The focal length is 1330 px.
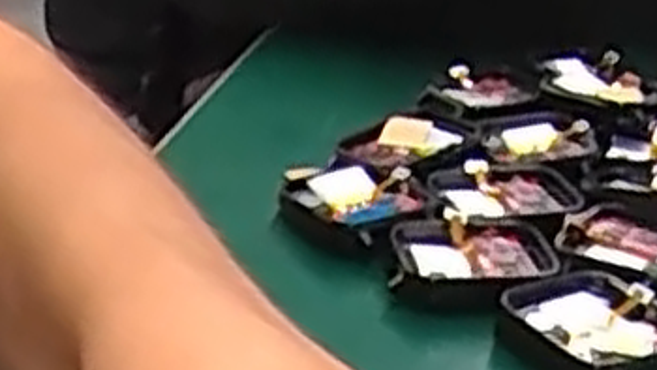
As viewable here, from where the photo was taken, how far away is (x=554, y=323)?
329 millimetres

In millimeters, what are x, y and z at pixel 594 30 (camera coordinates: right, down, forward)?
(107, -62, 531)

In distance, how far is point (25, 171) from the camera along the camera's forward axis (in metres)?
0.280

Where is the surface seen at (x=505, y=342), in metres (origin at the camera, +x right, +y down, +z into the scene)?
(0.045, 0.040, 0.333)

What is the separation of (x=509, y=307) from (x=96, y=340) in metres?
0.150

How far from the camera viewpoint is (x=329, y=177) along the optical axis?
40.6 cm

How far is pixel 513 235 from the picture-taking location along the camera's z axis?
0.374 metres

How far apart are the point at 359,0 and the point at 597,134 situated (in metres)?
0.135

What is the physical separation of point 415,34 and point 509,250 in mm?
186

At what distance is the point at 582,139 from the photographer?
44.8 centimetres

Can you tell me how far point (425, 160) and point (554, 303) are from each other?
10.2 centimetres

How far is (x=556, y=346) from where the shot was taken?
0.319 meters

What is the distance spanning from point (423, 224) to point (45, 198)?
0.137m

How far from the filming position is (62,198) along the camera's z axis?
26.1 cm

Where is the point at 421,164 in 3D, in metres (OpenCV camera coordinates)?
(0.030, -0.007, 0.422)

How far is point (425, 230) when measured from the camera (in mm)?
374

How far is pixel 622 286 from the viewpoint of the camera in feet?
1.116
